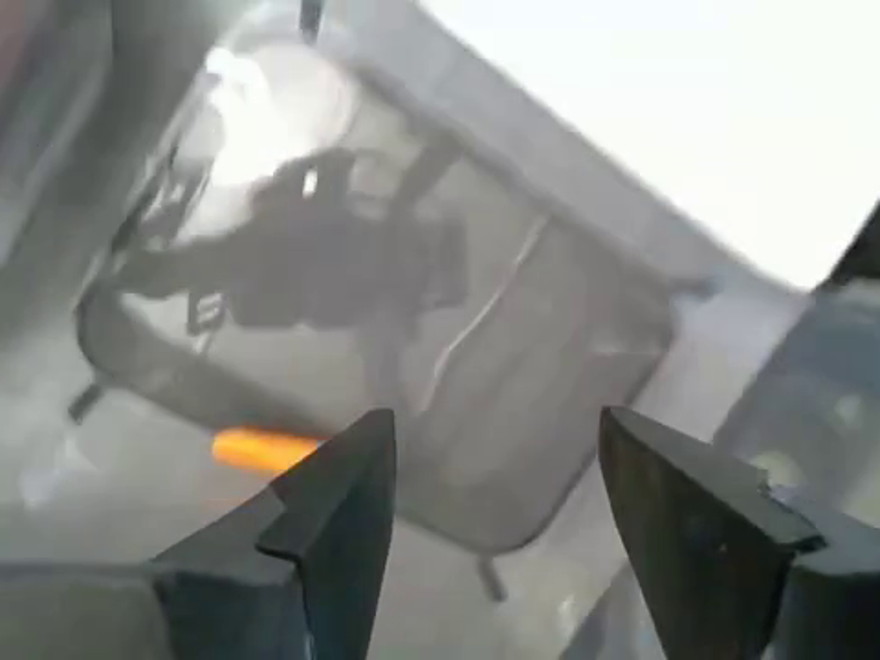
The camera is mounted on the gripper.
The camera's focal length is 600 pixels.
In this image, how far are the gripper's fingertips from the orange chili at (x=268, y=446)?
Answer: 9.5 cm
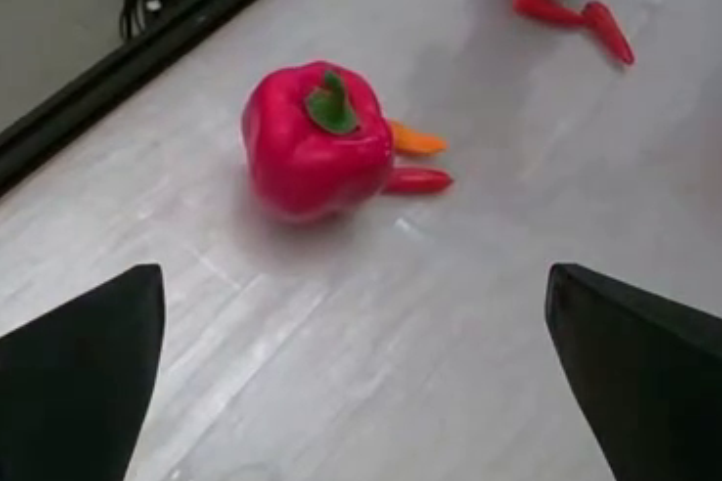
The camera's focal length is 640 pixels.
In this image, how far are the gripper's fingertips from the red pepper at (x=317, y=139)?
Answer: 18.7 cm
